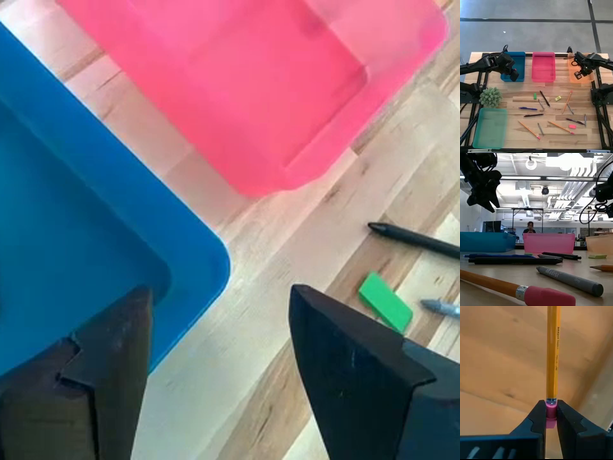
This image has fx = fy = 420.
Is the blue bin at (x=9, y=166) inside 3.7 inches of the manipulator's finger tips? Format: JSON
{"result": false}
